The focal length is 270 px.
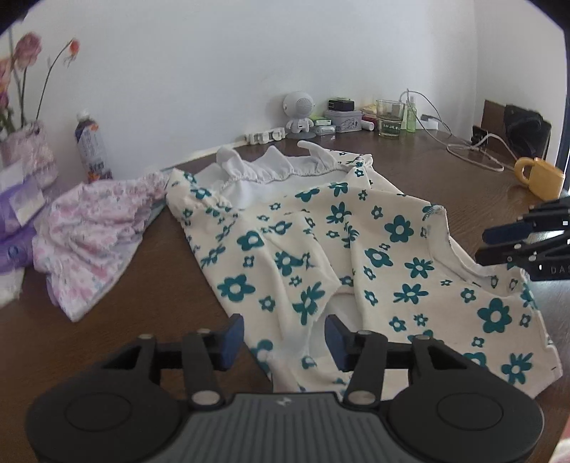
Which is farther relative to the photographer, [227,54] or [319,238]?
[227,54]

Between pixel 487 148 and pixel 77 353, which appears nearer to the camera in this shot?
pixel 77 353

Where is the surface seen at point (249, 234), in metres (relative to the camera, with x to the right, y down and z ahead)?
(-0.035, -0.024, 0.265)

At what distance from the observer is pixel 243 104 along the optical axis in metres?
0.60

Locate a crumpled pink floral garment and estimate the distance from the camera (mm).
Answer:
(93,235), 282 mm

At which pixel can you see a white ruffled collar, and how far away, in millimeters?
(278, 171), 445 millimeters

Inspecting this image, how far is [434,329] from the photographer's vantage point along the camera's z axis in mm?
189

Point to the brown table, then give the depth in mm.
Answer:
(143,303), 241 mm

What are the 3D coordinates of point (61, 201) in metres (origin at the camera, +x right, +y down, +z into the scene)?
(-0.333, -0.084, 0.282)

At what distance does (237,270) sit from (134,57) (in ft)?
1.88

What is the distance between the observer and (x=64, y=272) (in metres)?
0.25

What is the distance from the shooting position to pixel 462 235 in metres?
0.29

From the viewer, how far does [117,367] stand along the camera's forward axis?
73 millimetres

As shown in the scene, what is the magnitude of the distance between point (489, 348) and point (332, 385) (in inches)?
5.44

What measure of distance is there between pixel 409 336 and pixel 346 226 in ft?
0.48

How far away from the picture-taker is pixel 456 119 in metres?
1.06

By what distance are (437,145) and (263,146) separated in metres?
0.49

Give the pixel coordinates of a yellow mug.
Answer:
[542, 178]

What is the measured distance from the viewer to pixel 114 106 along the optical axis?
43.8 cm

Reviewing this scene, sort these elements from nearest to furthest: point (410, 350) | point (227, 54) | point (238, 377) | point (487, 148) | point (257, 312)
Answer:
point (410, 350) → point (238, 377) → point (257, 312) → point (227, 54) → point (487, 148)

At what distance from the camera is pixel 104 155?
45.1cm
